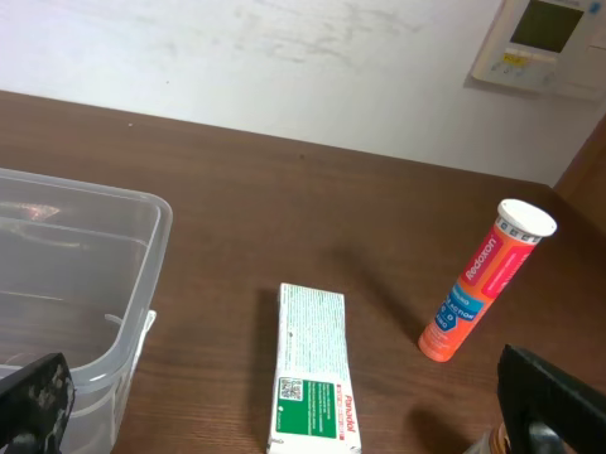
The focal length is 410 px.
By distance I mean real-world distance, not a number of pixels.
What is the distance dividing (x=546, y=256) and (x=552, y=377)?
0.52 meters

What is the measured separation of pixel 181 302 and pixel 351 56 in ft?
1.37

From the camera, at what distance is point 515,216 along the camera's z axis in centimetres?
26.1

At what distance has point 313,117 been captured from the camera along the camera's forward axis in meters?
0.61

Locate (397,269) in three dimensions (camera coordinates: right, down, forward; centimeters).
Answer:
(9.4, 4.3, 42.3)

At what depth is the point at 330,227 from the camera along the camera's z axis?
45.2cm

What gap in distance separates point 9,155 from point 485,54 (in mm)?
611

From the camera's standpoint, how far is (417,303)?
38.7cm

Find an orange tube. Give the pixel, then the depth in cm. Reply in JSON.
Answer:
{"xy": [487, 280], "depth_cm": 28.5}

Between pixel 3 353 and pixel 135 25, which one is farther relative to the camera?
pixel 135 25

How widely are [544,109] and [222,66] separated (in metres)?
0.49

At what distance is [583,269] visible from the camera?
52.6cm

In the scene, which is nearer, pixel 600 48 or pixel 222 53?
pixel 222 53

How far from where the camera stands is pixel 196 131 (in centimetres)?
56.3

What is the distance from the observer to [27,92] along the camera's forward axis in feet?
1.72

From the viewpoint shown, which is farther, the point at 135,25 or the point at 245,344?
the point at 135,25

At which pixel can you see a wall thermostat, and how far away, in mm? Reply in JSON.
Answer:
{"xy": [556, 37], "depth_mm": 586}

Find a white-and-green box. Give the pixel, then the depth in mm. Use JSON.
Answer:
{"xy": [312, 370], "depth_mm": 256}

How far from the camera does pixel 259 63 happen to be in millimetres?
550

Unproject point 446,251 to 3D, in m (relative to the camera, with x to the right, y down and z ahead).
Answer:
(0.160, 0.028, 0.476)
